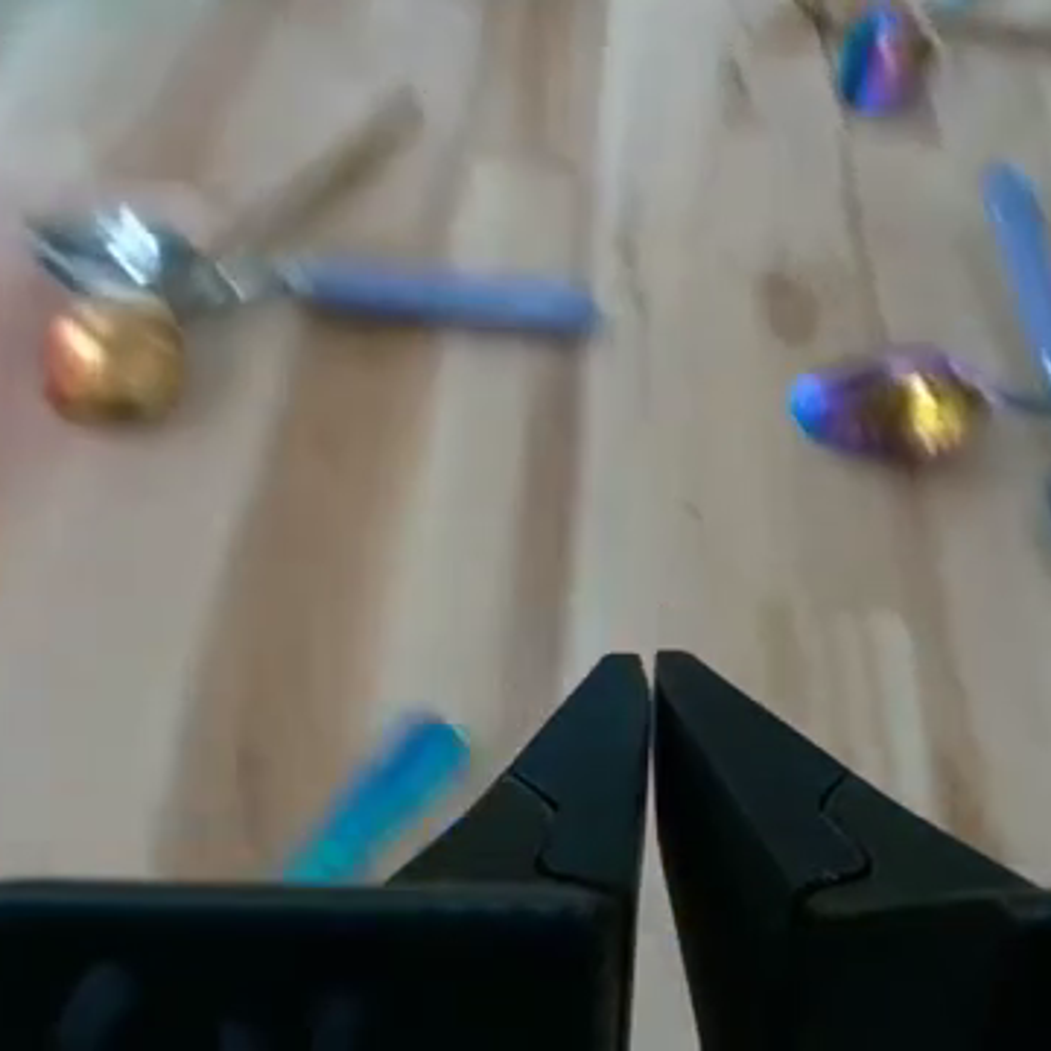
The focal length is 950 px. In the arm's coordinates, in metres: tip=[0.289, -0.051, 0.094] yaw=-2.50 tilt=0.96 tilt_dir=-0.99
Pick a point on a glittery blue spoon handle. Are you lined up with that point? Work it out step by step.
Glittery blue spoon handle: at (430, 296)
Spot straight below the gripper: (574, 916)
Offset right in the image ~ -0.045 m
Offset up in the image ~ 0.174 m
Image right, in the arm's axes = (cos(yaw), sin(yaw)) = (cos(-2.50), sin(-2.50)) = (-0.801, -0.598)
Image up, in the arm's axes = (-sin(yaw), cos(yaw)) = (0.598, -0.801)
Move = offset right * image right + offset up * image up = -0.045 * (-0.801, -0.598) + 0.174 * (0.598, -0.801) = (0.140, -0.112) m
Target = tip + move = (0.289, -0.051) + (0.140, -0.112) = (0.429, -0.163) m
Distance to move = sqrt(0.140**2 + (-0.112)**2) = 0.179 m
Lined up (within 0.02 m)? 0.179 >= 0.02, so no
